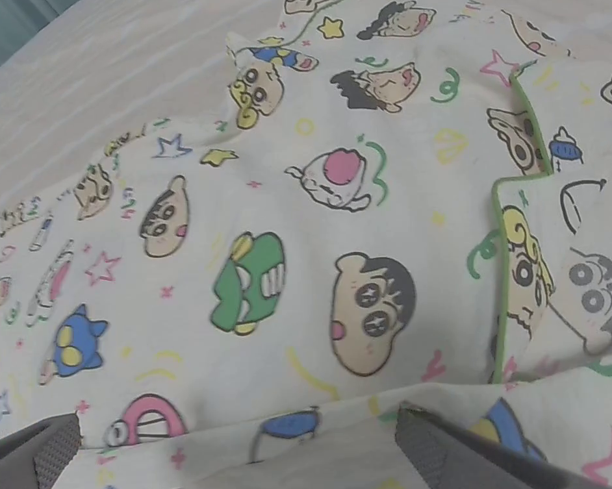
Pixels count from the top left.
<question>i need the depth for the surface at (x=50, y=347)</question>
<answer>165 millimetres</answer>
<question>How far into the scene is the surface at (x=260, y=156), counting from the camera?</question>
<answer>189 millimetres</answer>
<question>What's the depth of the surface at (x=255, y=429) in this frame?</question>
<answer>102 millimetres</answer>
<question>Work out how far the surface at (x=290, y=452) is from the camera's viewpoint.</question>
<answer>107 millimetres</answer>
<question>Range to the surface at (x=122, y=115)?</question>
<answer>276 millimetres</answer>
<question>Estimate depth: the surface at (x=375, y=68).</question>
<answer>200 millimetres</answer>
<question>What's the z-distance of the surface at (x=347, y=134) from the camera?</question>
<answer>179 millimetres</answer>
